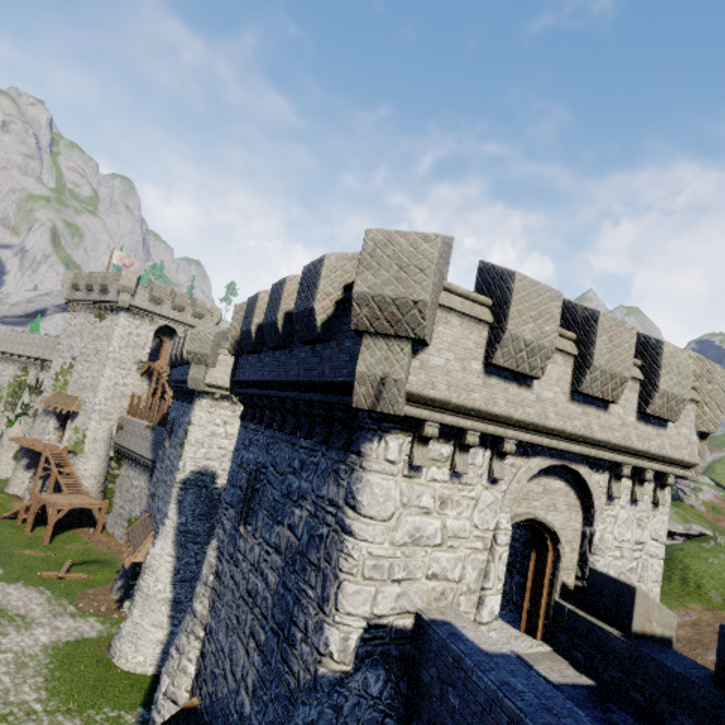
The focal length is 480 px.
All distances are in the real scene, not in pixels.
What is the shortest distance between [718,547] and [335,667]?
170ft

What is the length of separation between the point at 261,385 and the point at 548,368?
26.4ft

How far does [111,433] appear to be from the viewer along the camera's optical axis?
47299mm

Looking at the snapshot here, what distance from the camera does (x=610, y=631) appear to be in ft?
30.3

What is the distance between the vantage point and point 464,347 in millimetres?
8938

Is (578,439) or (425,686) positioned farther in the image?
(578,439)

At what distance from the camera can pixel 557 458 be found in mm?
10580

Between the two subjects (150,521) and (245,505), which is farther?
(150,521)

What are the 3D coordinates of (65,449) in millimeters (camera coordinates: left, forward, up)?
(27241, 46497, -8106)

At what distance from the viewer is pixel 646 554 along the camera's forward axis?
12.2 m

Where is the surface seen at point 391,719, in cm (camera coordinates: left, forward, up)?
(-51, 812, -614)

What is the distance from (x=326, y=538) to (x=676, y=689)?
21.7ft

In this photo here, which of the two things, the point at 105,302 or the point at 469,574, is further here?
the point at 105,302

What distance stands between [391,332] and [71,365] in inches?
1994

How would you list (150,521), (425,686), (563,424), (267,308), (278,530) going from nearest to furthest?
(425,686) → (563,424) → (278,530) → (267,308) → (150,521)

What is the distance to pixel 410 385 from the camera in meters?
8.37

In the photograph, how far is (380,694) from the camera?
8.15m

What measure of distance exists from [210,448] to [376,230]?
21.1 m

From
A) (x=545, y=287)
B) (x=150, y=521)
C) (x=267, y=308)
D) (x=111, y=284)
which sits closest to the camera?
(x=545, y=287)

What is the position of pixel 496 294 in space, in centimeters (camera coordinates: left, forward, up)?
(-265, 928, 132)

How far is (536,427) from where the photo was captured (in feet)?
32.0

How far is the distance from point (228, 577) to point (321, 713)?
6.83 m

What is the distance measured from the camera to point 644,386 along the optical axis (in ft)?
37.0
